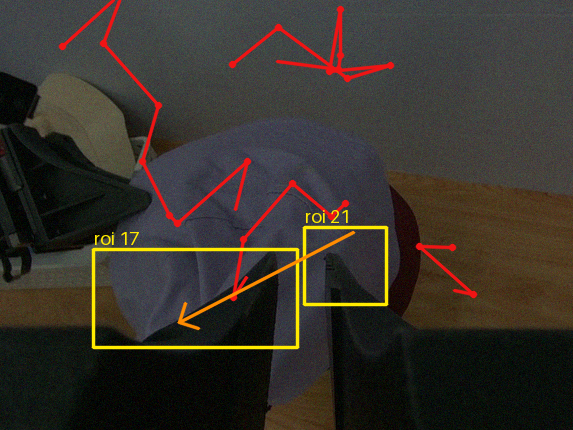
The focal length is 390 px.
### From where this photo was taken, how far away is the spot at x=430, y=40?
Approximately 36.5 cm.

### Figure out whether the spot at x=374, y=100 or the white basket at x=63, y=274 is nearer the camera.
It's the spot at x=374, y=100.

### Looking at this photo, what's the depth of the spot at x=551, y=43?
Around 32.2 cm.

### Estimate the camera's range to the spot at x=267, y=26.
Around 42.6 cm.

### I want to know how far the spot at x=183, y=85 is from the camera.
I'd estimate 56.4 cm.

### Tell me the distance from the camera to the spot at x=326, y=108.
Estimated at 49.5 cm.

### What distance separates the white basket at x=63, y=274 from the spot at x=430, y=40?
About 51.4 cm, straight-line.

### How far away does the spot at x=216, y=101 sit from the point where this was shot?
56.9 cm from the camera.

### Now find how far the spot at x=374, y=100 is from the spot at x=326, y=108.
6.7 cm or so.

